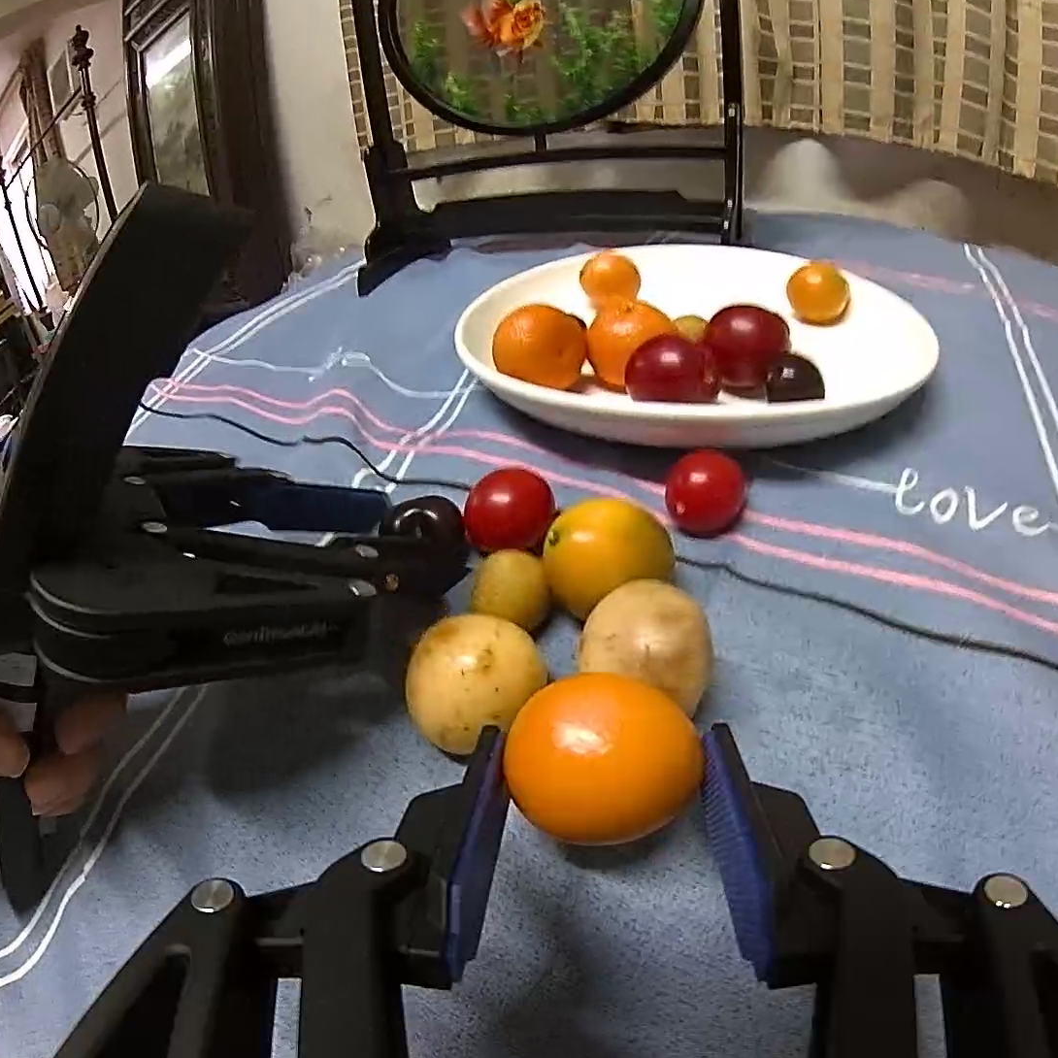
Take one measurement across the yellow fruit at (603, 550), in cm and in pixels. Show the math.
True span ≈ 3.7 cm
Opposite edges: (547, 577), (661, 524)
Span in the image = √((661 − 547)² + (577 − 524)²) = 126 px
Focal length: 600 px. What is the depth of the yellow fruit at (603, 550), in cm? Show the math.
Distance from the camera = focal length × true span / span in the image = 600 × 3.7 / 126 = 17.6 cm
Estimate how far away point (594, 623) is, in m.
0.146
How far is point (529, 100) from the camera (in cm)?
38.8
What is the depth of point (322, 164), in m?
1.128
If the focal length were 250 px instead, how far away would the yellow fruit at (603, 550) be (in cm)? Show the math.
Distance from the camera = focal length × true span / span in the image = 250 × 3.7 / 126 = 7.3 cm
